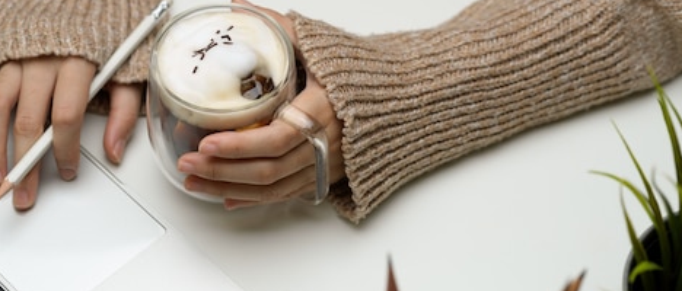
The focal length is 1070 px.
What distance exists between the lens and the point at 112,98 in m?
0.71

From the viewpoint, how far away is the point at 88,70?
70 centimetres

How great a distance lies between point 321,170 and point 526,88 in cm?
17

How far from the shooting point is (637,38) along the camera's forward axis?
0.73m

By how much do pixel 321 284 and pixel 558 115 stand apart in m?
0.21

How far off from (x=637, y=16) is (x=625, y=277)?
0.27 m

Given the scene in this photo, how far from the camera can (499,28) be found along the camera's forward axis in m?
0.72

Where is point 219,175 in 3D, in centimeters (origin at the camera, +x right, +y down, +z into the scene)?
(-7, 2, 63)

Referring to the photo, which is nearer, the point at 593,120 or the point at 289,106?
the point at 289,106

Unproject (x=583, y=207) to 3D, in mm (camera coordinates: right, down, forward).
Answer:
(154, 39, 681)

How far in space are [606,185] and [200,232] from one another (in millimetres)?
261

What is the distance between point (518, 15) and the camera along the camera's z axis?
2.39ft

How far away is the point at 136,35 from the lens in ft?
2.33

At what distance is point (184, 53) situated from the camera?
61 centimetres

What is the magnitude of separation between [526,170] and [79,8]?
1.06ft

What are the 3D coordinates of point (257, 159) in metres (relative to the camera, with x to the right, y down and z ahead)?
(-0.05, 0.01, 0.63)

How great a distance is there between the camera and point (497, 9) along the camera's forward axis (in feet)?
2.44

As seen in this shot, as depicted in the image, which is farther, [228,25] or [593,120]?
[593,120]

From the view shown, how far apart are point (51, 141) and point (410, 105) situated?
0.23 meters

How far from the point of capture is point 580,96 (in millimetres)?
726
